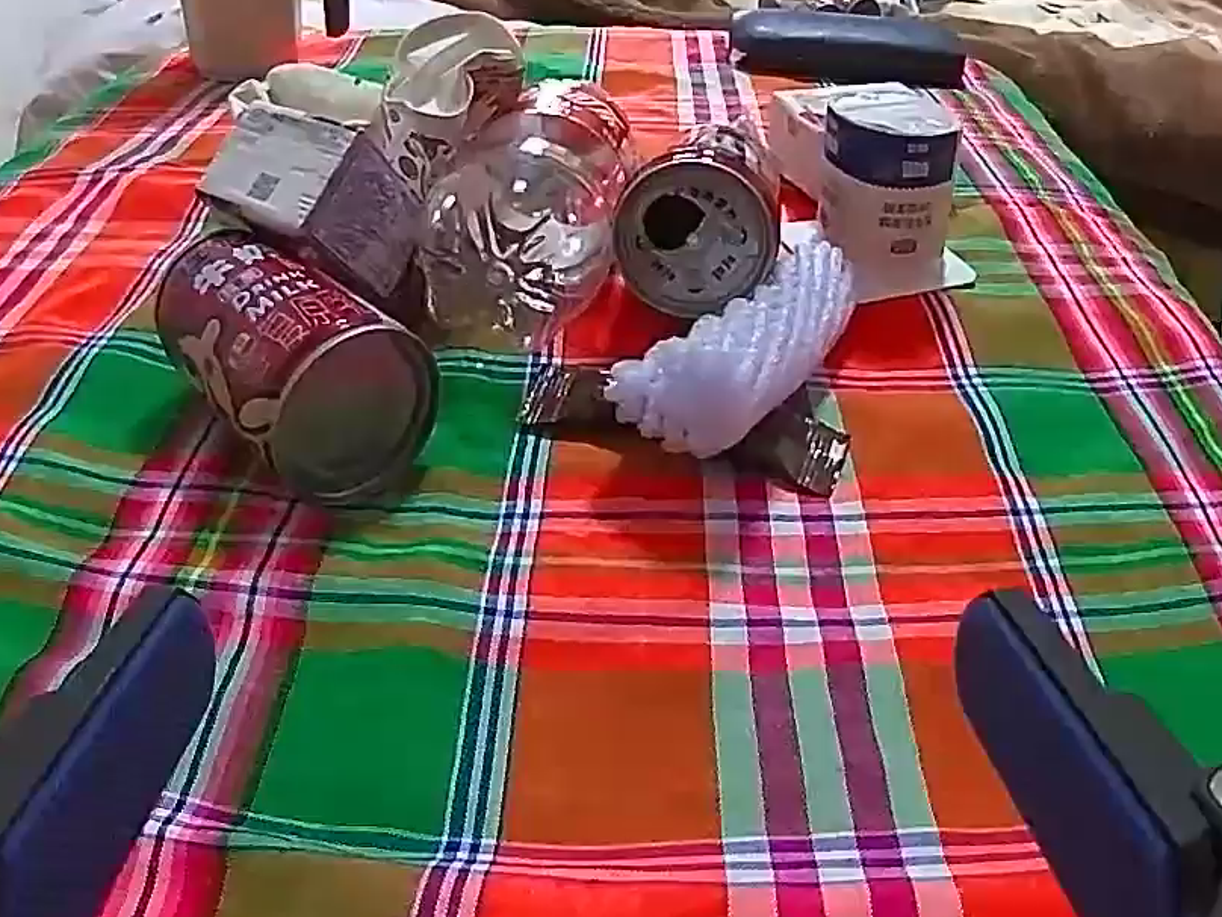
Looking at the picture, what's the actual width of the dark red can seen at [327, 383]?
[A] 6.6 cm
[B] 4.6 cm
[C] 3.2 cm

B

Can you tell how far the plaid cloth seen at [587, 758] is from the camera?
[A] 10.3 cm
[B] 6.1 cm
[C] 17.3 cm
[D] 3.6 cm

C

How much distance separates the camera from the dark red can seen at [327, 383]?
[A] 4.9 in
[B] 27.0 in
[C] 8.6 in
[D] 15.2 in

C

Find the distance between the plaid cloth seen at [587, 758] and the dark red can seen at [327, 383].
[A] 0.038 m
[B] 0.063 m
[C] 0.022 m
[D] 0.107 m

D

